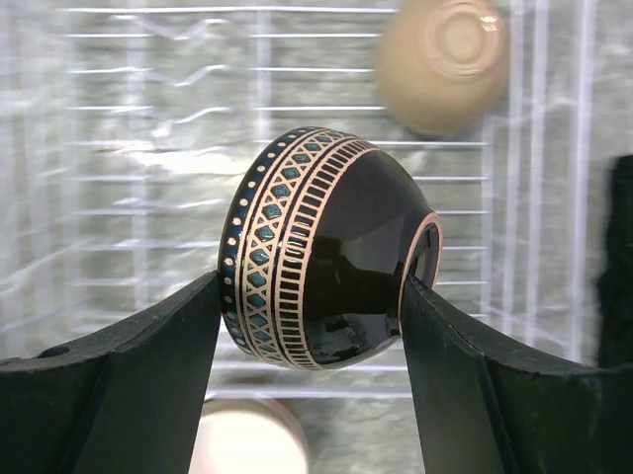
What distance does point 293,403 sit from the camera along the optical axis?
37.0 cm

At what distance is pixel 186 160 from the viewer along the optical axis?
35.4 cm

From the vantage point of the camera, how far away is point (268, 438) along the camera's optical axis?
28.4 cm

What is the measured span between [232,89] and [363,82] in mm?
118

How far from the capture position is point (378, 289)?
0.14 m

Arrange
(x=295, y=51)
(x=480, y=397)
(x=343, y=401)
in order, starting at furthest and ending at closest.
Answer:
1. (x=343, y=401)
2. (x=295, y=51)
3. (x=480, y=397)

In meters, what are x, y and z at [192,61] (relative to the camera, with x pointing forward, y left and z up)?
(0.348, 0.119, 0.156)

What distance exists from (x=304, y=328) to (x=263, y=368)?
0.26 meters

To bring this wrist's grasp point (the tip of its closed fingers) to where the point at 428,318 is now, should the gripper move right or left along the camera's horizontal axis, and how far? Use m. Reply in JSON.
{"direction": "right", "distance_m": 0.032}

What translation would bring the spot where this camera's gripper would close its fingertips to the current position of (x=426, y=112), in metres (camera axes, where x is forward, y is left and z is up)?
(0.150, -0.084, 0.113)

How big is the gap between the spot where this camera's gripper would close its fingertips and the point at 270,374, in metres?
0.25

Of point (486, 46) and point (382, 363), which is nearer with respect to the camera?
point (486, 46)

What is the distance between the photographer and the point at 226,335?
14.45 inches

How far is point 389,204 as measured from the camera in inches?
5.69

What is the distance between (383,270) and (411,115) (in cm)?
20.6

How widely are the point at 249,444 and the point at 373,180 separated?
23.3 centimetres

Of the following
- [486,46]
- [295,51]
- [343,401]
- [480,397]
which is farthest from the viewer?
[343,401]

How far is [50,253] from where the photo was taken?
0.36 metres

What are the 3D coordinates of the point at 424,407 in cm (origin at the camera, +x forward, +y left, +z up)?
(10.4, -2.7, -4.7)

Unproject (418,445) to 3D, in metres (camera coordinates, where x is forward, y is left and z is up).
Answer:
(0.372, -0.091, -0.203)

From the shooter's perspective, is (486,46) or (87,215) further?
(87,215)

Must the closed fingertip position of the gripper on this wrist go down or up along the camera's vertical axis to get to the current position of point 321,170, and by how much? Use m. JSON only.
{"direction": "up", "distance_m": 0.042}

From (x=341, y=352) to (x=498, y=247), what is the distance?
26.7 cm

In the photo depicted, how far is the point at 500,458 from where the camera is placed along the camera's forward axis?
6.4 cm

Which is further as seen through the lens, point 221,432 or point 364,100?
point 364,100

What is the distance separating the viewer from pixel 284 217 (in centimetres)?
13.4

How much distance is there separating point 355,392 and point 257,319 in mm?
265
